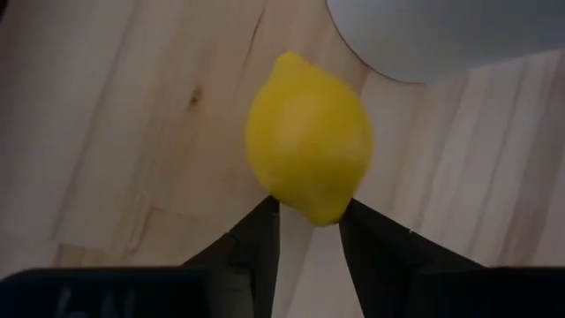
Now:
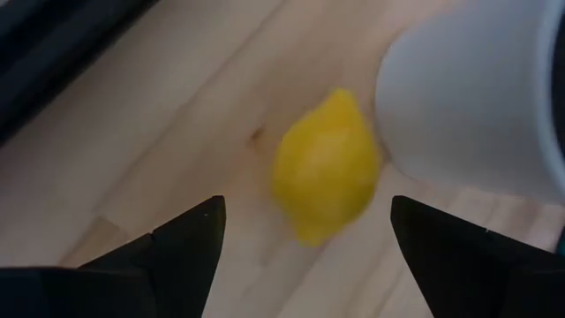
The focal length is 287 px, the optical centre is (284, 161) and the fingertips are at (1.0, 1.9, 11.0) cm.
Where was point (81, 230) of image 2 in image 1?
[50, 260]
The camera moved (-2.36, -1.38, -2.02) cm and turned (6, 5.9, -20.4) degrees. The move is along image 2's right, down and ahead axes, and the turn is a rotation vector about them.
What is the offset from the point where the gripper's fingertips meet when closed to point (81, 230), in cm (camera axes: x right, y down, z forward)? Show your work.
Same point in image 1: (50, 260)
Lens distortion: small
Corrected for the turn = (50, 260) rotated by (-6, -5.9, 20.4) degrees = (-41, 199)
Parallax in x = -41 - 81 = -122 px
Pixels from centre = -41 - 284 = -325 px
Depth = (focal length * move right - pixels from centre * move ahead) / parallax = (287 * (-2.36) - (-325) * (-2.02)) / (-122) = (-677.32 - 656.5) / (-122) = -1333.82 / (-122) = 10.9 cm
Right of the camera = (x - centre x) * depth / focal length = (81 - 284) * 10.9 / 287 = -7.7 cm
Down from the camera = (y - centre y) * depth / focal length = (230 - 161) * 10.9 / 287 = 2.6 cm
Offset = (right, down, depth) - fingertips = (-7.7, 2.6, 10.9) - (1.0, 1.9, 11.0) = (-8.7, 0.7, -0.1) cm
Would the fingertips close on that exact spot? no
